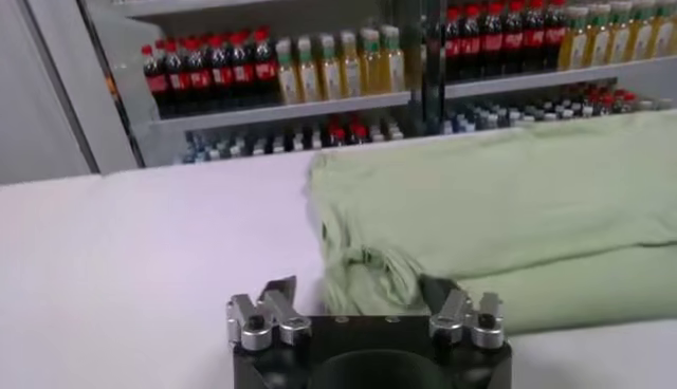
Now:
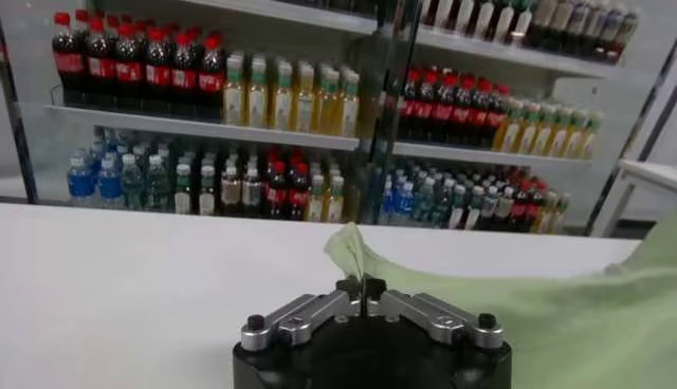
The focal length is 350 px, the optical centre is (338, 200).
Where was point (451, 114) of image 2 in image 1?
[503, 42]
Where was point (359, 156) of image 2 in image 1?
[416, 111]
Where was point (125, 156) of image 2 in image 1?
[211, 152]
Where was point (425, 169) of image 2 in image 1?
[487, 108]
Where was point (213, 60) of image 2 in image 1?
[264, 51]
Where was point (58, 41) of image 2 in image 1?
[147, 69]
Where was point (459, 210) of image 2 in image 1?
hidden
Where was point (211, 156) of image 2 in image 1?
[279, 139]
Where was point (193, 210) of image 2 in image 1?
hidden
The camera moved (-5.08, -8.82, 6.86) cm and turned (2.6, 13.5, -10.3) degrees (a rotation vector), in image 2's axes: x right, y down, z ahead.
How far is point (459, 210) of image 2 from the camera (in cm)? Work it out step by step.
Match in image 1: hidden, so can't triangulate
Depth by eye ≈ 132.1 cm
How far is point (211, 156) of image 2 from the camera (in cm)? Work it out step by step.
Match in image 1: (279, 139)
Lens distortion: small
Corrected for the turn = (279, 139) rotated by (-2.6, -13.5, 10.3) degrees = (202, 134)
Disparity in y = 134 − 156 = -22 px
Pixels from centre = 134 − 200 = -66 px
Depth = (focal length × move down − pixels from centre × move ahead) / disparity = (350 × (-8.82) − (-66) × 6.86) / (-22) = (-3087 − (-452.76)) / (-22) = -2634.24 / (-22) = 119.7 cm
